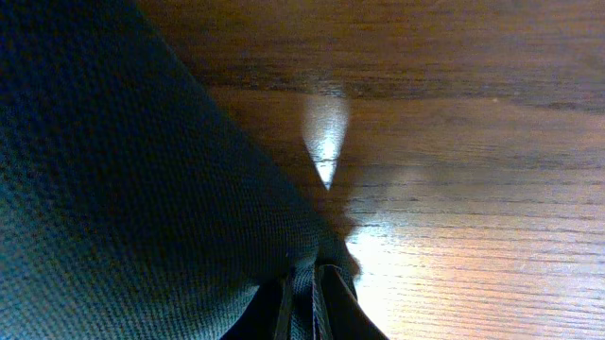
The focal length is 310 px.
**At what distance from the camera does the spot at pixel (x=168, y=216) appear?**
Around 6.4 centimeters

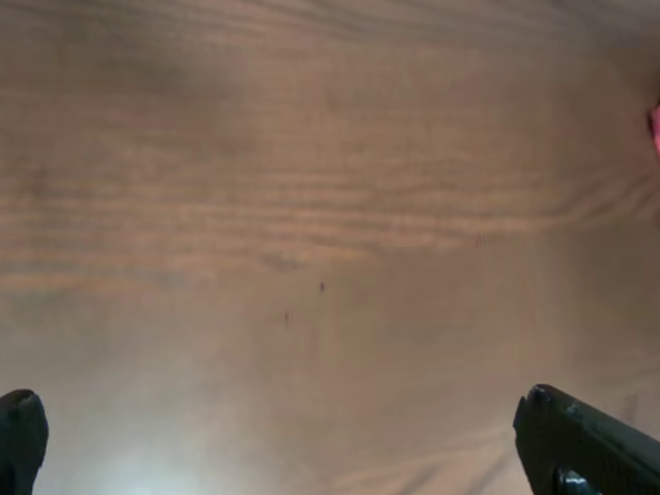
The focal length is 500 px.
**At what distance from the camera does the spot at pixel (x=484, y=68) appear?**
Around 51.3 centimeters

